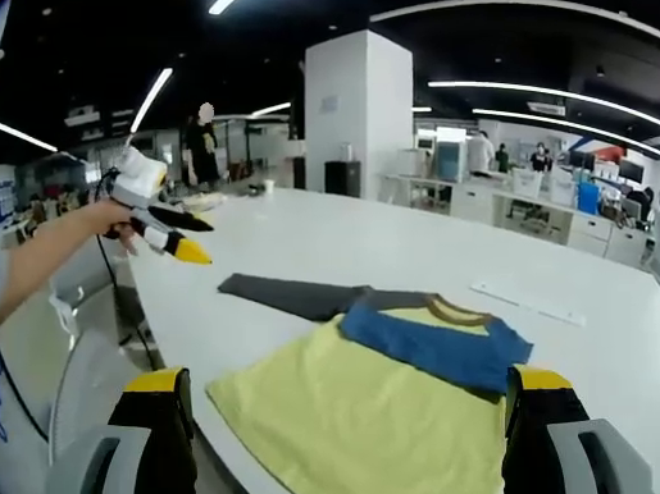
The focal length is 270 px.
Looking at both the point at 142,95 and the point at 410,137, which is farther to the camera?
the point at 142,95

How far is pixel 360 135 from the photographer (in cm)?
289.3

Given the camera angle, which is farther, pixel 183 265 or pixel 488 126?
pixel 488 126

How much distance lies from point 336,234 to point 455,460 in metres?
0.775

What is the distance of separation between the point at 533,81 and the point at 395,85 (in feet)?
8.988

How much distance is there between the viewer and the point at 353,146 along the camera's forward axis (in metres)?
3.007

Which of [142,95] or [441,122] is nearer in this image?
[142,95]

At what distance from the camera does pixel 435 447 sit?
0.222 m

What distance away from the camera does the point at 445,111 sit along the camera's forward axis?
5580mm

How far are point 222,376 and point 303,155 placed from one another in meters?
3.765

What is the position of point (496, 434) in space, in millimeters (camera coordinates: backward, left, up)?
(-215, -191, -220)

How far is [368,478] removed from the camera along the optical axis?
19.7 centimetres

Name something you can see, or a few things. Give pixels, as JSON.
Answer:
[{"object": "white table", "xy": [608, 329]}]

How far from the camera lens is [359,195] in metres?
3.109

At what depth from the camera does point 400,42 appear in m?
2.825

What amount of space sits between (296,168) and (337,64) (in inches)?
64.61

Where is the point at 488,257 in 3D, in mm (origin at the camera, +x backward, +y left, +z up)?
(-704, -468, -30)

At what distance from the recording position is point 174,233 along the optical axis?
0.310 m
